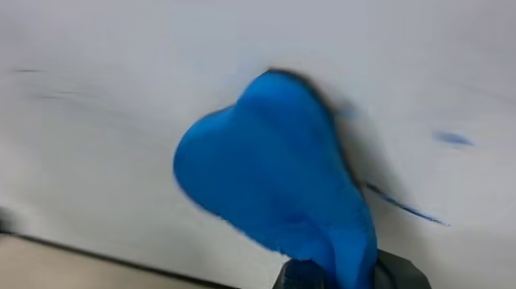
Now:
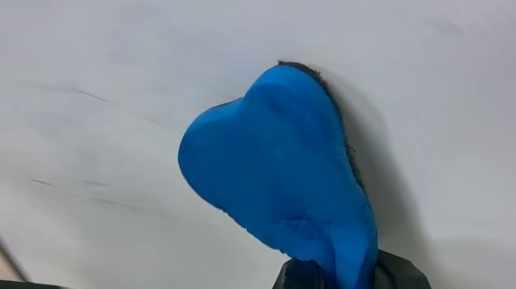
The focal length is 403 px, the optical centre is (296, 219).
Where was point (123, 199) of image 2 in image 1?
[69, 95]
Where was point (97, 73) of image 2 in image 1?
out of view
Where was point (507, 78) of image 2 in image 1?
out of view
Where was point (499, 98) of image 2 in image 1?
out of view
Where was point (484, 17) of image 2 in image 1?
out of view
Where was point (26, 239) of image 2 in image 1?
out of view
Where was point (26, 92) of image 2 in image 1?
out of view
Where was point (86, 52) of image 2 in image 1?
out of view
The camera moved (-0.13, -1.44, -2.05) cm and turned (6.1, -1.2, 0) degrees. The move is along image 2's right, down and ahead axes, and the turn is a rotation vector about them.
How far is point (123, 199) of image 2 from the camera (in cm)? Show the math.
Same point in image 1: (69, 95)
Lens distortion: small
Without the rotation = (69, 95) rotated by (-6.1, 1.2, 0) degrees = (86, 142)
Parallax in y = 142 - 199 = -57 px
Pixels from centre = 142 - 219 = -77 px
Depth = (focal length · move down - pixels from centre · move ahead) / parallax = (403 · (-1.44) - (-77) · (-2.05)) / (-57) = (-580.32 - 157.85) / (-57) = -738.17 / (-57) = 13.0 cm
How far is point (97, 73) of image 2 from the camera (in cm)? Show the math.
Same point in image 1: out of view, so can't triangulate
Depth ≈ 9.5 cm
